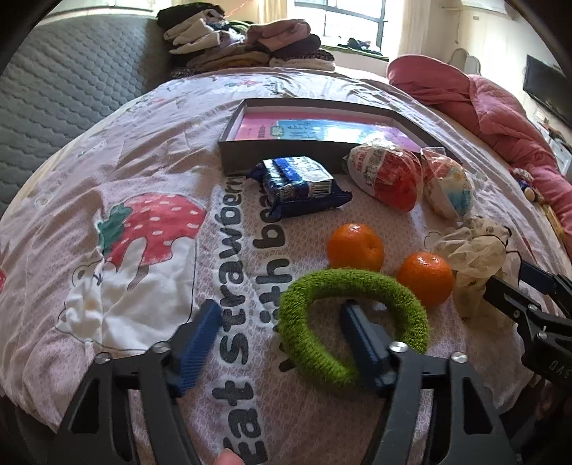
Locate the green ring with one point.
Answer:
(296, 322)

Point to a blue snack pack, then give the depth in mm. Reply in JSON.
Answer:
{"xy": [299, 182], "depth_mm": 155}

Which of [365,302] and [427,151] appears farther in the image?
[427,151]

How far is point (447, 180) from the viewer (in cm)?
15.1

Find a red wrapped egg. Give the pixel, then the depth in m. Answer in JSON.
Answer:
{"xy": [388, 175], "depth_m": 0.154}

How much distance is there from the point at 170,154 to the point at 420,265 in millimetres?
296

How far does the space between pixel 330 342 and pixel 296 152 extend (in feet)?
0.552

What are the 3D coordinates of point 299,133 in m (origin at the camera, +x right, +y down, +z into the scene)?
(0.024, -0.156, 0.280)

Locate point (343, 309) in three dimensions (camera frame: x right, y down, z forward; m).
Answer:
(0.031, 0.033, 0.106)

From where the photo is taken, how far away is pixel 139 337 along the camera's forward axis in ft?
0.336

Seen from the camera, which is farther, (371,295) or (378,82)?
(378,82)

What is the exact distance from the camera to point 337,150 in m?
0.198

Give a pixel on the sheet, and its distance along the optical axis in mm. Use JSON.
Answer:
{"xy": [150, 143], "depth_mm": 264}

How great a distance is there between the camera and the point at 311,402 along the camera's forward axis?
0.089 meters

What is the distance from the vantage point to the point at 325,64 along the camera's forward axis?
0.942 meters

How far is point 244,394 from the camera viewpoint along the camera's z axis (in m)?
0.092

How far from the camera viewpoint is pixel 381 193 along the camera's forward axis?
0.547ft

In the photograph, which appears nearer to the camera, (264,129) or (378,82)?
(264,129)

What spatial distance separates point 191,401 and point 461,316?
178mm

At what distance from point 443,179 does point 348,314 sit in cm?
15.5

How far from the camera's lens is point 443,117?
1.782ft
